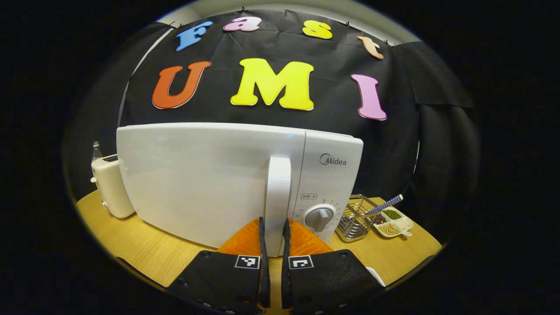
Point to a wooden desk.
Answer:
[131, 245]

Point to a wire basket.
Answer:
(356,218)

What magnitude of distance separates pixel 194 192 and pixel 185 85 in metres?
0.67

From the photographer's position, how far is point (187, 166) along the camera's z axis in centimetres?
15.1

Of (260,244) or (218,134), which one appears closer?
(260,244)

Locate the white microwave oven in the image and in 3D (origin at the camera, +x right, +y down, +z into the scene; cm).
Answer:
[210,179], at (-8.4, 2.8, 15.6)

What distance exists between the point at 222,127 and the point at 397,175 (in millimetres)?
979

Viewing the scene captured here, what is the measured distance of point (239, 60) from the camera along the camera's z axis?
50.4 centimetres

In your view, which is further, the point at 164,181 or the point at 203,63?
the point at 203,63

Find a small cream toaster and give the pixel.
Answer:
(109, 186)

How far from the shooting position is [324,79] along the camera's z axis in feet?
1.86

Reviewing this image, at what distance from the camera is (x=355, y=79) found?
0.55 m

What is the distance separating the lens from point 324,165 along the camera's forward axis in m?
0.15

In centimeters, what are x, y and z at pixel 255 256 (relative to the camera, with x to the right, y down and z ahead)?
(-1.6, 7.6, 7.5)

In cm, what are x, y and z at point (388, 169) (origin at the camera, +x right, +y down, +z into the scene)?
(65.4, 6.4, 64.7)

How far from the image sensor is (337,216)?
0.565 feet

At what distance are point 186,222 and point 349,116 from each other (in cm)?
75.3

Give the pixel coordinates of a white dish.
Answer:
(391, 226)

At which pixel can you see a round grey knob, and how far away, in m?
[320,217], 0.159 m

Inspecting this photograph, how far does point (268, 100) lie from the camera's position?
0.56 meters

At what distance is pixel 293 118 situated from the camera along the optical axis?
593 millimetres

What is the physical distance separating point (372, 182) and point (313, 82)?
68.5cm
